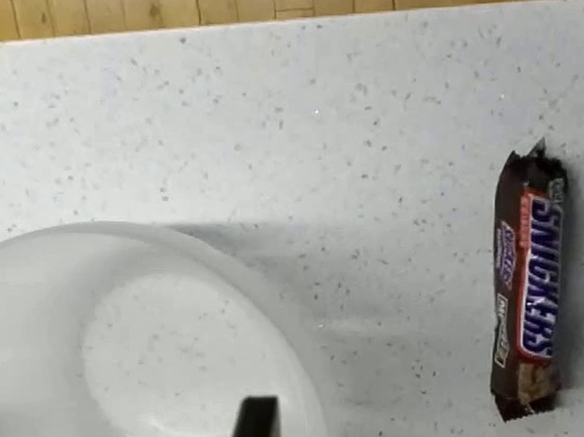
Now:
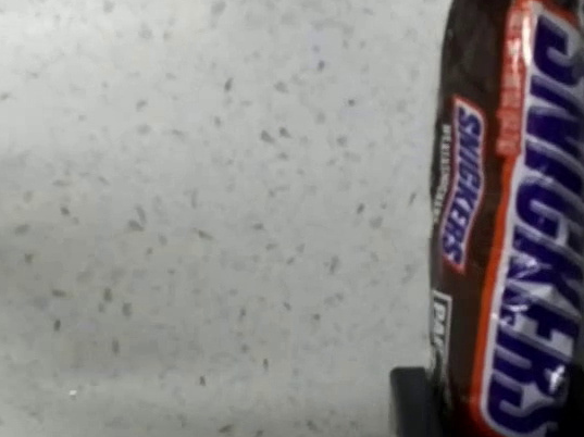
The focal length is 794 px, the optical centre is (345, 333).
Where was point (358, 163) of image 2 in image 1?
[455, 235]
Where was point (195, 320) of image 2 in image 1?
[378, 297]
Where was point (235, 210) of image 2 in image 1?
[399, 252]
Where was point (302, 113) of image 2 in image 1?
[432, 213]
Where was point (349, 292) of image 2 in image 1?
[448, 289]
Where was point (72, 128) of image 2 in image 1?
[328, 214]
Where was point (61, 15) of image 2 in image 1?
[327, 166]
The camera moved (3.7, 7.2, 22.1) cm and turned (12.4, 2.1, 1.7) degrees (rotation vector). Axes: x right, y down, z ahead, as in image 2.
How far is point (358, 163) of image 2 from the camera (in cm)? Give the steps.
In image 1: (455, 235)
Lens distortion: small
Corrected for the turn = (455, 235) rotated by (-12.4, -2.1, -1.7) degrees = (425, 405)
Shift in y = 405 - 163 = 242 px
Pixels from centre = 405 - 333 = 72 px
Depth = (focal length · move down - pixels from centre · move ahead) / shift = (794 · 7.2 - 72 · 22.1) / 242 = (5716.8 - 1591.2) / 242 = 4125.6 / 242 = 17.0 cm
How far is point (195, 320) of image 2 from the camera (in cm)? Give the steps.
In image 1: (378, 297)
Lens distortion: small
Corrected for the turn = (378, 297) rotated by (-12.4, -2.1, -1.7) degrees = (351, 470)
Shift in x = 351 - 195 = 156 px
Pixels from centre = 351 - 345 = 6 px
Depth = (focal length · move right - pixels from centre · move ahead) / shift = (794 · 3.7 - 6 · 22.1) / 156 = (2937.8 - 132.6) / 156 = 2805.2 / 156 = 18.0 cm
